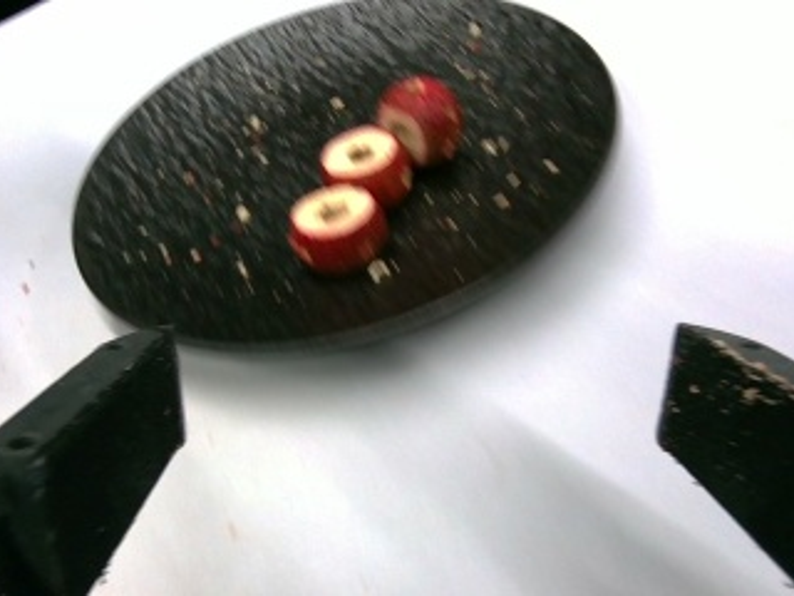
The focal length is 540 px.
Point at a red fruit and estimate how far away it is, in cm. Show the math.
Pixel: (420, 115)
Endpoints: (395, 84), (454, 152)
Span in the image = √((454 − 395)² + (152 − 84)²) = 90 px
Real span ≈ 3.1 cm
Distance from the camera = focal length × real span ÷ span in the image = 540 × 3.1 ÷ 90 = 18.6 cm
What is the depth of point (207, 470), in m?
0.156
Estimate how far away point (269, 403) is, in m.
0.166
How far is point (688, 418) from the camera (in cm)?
8.5
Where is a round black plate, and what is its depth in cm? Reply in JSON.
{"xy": [202, 172], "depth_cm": 22.8}
